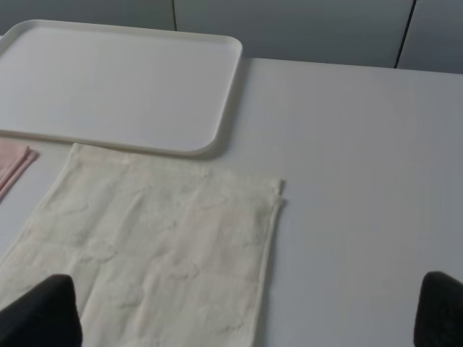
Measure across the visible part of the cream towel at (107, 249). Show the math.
Real size ≈ 24.9 cm
Edge pixels: (18, 235), (265, 274)
Apparent size = √((265 − 18)² + (274 − 235)²) = 250 px
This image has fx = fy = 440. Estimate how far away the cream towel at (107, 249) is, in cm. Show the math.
Distance from the camera = focal length × real size ÷ apparent size = 440 × 24.9 ÷ 250 = 43.8 cm
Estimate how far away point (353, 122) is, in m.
0.57
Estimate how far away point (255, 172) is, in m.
0.51
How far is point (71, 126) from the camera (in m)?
0.57
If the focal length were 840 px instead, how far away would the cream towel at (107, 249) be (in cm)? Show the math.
Distance from the camera = focal length × real size ÷ apparent size = 840 × 24.9 ÷ 250 = 83.7 cm
